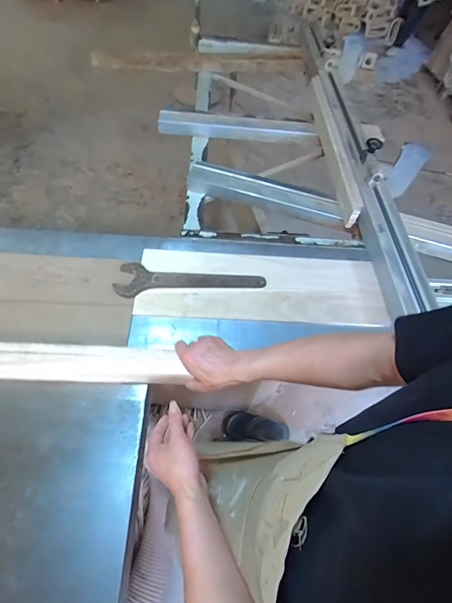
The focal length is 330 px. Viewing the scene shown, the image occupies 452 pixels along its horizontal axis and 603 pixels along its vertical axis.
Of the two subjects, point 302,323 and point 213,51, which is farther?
point 213,51

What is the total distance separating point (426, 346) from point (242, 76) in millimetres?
1828

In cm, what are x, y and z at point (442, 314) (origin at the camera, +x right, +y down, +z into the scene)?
(23.9, 1.4, 36.5)

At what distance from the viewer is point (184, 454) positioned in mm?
499

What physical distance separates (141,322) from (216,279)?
20.3 centimetres

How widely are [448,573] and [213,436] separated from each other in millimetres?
1348

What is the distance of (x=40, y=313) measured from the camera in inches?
28.13

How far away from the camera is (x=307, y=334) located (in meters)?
0.761

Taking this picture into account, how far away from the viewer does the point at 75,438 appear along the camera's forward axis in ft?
1.914

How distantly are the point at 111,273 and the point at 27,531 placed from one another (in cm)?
50.8

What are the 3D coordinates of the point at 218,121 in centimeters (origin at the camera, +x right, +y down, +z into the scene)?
(-3.0, -67.9, 124.8)

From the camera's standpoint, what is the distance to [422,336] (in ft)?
1.239

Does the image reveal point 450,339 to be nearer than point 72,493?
Yes

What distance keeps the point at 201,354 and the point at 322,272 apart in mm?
438

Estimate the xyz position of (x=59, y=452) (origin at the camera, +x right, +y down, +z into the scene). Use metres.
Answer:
(-0.291, 0.264, 0.570)

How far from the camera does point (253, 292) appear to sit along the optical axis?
0.790 meters

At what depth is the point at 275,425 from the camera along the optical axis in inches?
58.84

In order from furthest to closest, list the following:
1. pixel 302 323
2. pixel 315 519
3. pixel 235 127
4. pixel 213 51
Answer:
pixel 213 51, pixel 235 127, pixel 302 323, pixel 315 519

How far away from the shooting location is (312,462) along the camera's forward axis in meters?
0.387

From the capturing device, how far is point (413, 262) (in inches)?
32.59

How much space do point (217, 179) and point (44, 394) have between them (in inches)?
30.87

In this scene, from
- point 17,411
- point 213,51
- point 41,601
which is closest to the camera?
point 41,601
